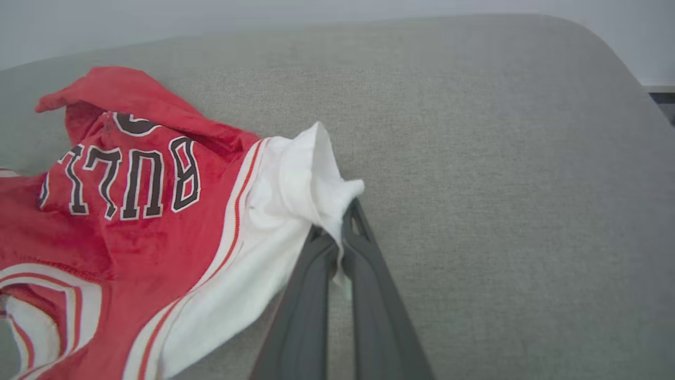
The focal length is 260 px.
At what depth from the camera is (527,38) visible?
1.006ft

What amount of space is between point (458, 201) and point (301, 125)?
0.515 ft

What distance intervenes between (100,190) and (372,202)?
0.704 ft

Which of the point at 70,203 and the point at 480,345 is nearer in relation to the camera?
the point at 480,345

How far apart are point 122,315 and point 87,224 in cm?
8.5

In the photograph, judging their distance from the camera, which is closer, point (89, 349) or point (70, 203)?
point (89, 349)

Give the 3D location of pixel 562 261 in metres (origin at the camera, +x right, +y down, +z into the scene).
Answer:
(0.163, 0.054, 0.178)

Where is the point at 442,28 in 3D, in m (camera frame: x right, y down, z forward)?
(0.136, -0.203, 0.325)

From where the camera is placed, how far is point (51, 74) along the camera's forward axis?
0.386 m

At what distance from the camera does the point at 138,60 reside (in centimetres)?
36.3

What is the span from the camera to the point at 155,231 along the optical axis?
196 millimetres

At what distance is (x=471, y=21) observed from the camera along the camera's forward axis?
33.1 cm

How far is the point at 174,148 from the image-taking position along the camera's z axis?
0.706 feet

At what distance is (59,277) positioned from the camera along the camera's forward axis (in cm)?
17.1

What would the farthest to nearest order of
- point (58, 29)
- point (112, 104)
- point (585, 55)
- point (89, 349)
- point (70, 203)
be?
point (58, 29), point (585, 55), point (112, 104), point (70, 203), point (89, 349)

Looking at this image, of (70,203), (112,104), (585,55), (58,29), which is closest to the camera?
(70,203)

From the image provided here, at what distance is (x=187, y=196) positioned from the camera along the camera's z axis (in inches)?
8.10

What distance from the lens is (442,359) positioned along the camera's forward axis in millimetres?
161

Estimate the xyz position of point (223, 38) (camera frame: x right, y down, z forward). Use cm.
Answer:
(-16.1, -21.3, 36.6)

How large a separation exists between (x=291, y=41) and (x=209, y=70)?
111 millimetres

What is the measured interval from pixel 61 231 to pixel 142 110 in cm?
12.0

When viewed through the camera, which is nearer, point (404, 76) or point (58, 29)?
point (404, 76)
